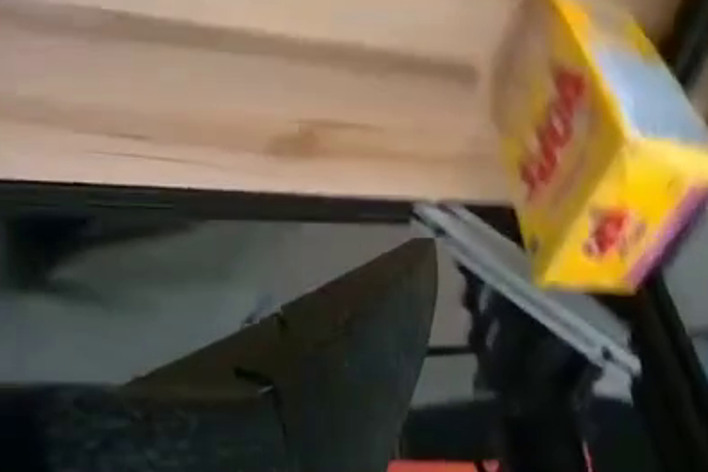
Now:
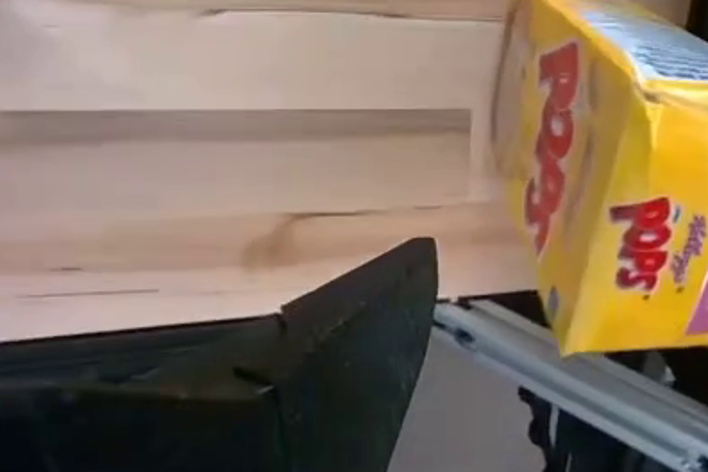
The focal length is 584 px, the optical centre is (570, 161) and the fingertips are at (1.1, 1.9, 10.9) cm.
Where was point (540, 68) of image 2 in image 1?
[550, 72]
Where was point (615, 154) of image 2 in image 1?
[597, 178]
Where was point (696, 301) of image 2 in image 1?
[629, 268]
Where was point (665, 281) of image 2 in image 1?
[613, 255]
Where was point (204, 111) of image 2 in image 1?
[261, 35]
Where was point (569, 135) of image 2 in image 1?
[566, 137]
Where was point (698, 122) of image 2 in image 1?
[657, 171]
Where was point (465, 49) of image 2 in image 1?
[479, 17]
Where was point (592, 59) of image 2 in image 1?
[594, 97]
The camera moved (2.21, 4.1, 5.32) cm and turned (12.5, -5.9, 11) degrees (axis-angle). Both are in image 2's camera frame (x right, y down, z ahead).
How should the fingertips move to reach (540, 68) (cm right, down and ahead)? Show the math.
Same point in image 1: (550, 72)
Lens distortion: small
With the camera's turn undone = (550, 72) rotated by (-12.5, 5.9, -11) degrees = (606, 199)
Parallax in y = 199 - 68 = 131 px
Pixels from centre = 199 - 161 = 38 px
Depth = (focal length · move down - pixels from centre · move ahead) / parallax = (584 · 4.1 - 38 · 5.32) / 131 = (2394.4 - 202.16) / 131 = 2192.24 / 131 = 16.7 cm
Right of the camera = (x - centre x) · depth / focal length = (540 - 570) · 16.7 / 584 = -0.9 cm
Down from the camera = (y - centre y) · depth / focal length = (68 - 161) · 16.7 / 584 = -2.7 cm
From the fingertips = (right, down, depth) - fingertips = (-0.9, -2.7, 16.7) - (1.1, 1.9, 10.9) = (-2.0, -4.6, 5.8) cm
Is that point where the fingertips would close? no
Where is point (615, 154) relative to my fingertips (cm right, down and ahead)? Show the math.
Same point in image 1: (597, 178)
Lens distortion: small
With the camera's turn undone = (597, 178) rotated by (-12.5, 5.9, -11) degrees = (675, 297)
Parallax in y = 297 - 154 = 143 px
Pixels from centre = 297 - 161 = 136 px
Depth = (focal length · move down - pixels from centre · move ahead) / parallax = (584 · 4.1 - 136 · 5.32) / 143 = (2394.4 - 723.52) / 143 = 1670.88 / 143 = 11.7 cm
Right of the camera = (x - centre x) · depth / focal length = (615 - 570) · 11.7 / 584 = 0.9 cm
Down from the camera = (y - centre y) · depth / focal length = (154 - 161) · 11.7 / 584 = -0.1 cm
From the fingertips = (right, down, depth) - fingertips = (0.9, -0.1, 11.7) - (1.1, 1.9, 10.9) = (-0.2, -2.0, 0.8) cm
Is that point where the fingertips would close? maybe
